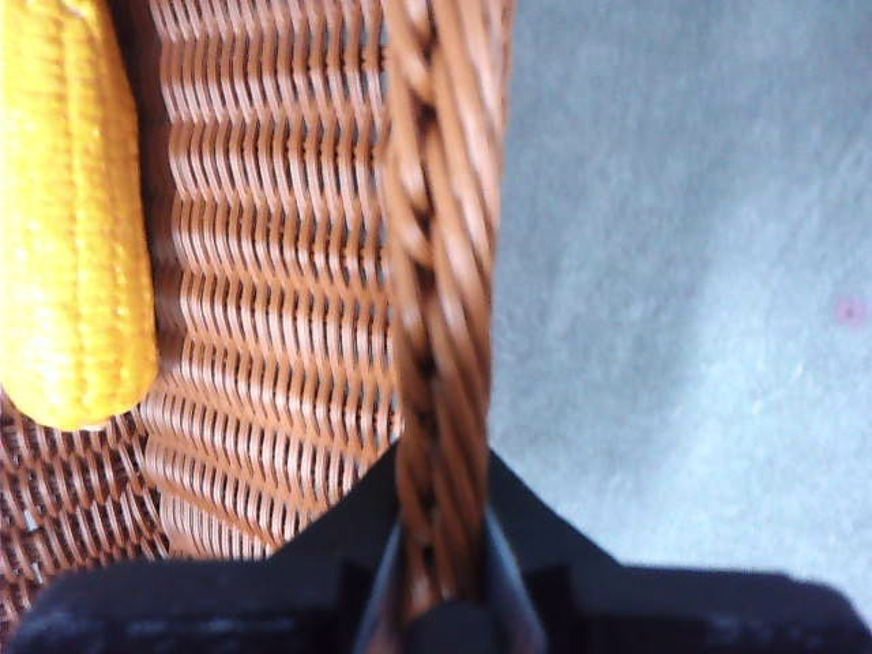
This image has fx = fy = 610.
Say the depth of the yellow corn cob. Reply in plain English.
About 19.9 cm.
